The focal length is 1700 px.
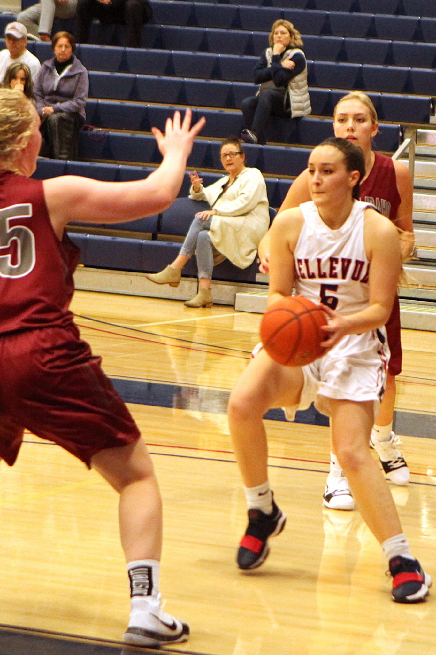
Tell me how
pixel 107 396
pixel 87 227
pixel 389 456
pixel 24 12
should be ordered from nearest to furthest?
pixel 107 396 → pixel 389 456 → pixel 87 227 → pixel 24 12

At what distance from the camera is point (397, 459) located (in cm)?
687

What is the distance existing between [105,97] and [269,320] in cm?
1541

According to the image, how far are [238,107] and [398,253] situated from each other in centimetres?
1445

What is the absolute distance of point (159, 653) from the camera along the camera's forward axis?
3.91m

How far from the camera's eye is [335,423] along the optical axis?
4.90 m

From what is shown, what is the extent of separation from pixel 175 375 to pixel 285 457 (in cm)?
287

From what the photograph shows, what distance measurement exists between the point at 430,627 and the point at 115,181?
42.8 feet

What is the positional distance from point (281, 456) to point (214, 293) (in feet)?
28.4

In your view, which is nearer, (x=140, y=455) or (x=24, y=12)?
(x=140, y=455)

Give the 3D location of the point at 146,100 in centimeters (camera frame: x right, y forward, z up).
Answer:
(-83, 1973, 263)

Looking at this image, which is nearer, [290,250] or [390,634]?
[390,634]

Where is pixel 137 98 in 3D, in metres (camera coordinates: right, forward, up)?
(-0.94, 19.75, 2.67)

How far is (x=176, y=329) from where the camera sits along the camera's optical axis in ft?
43.1

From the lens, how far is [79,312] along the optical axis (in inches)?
551

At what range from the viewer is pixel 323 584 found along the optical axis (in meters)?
4.86

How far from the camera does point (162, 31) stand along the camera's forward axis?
21375 millimetres

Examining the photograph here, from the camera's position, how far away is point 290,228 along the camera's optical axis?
514 cm

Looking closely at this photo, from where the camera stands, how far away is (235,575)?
495 centimetres

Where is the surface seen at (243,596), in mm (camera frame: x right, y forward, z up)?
(69, 4641, -737)

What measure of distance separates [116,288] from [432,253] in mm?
3100

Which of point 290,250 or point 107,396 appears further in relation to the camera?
point 290,250

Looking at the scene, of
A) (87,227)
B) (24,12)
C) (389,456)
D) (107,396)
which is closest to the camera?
(107,396)
